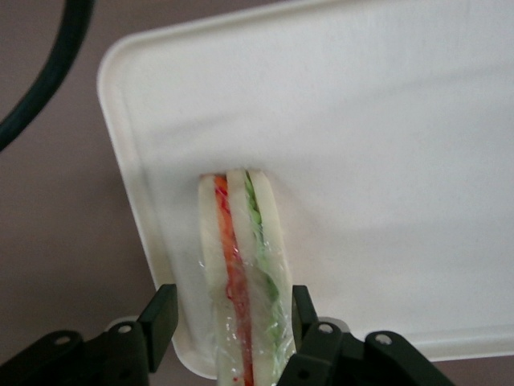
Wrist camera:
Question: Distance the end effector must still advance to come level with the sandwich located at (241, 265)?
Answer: 18 mm

